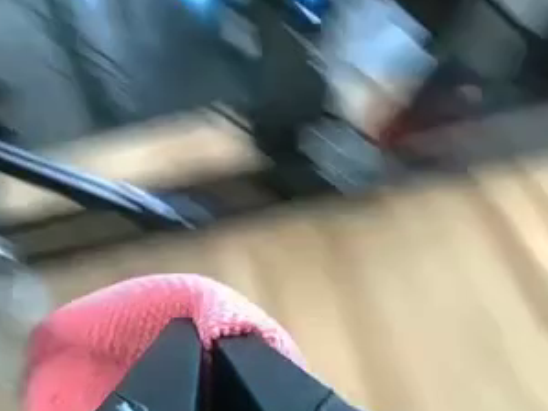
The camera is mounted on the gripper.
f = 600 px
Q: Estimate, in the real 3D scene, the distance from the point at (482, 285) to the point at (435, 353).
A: Approx. 8.2cm
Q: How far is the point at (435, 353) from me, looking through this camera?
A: Approx. 51.8cm
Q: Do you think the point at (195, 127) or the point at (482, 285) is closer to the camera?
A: The point at (482, 285)
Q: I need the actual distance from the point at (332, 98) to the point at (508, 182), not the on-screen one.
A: Approx. 19.6cm
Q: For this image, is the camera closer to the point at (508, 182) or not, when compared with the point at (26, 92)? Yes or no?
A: Yes
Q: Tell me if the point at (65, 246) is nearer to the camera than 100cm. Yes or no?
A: Yes
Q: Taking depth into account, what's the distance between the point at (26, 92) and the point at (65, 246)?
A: Approx. 170.1cm
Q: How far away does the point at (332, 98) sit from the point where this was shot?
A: Approx. 58.9cm
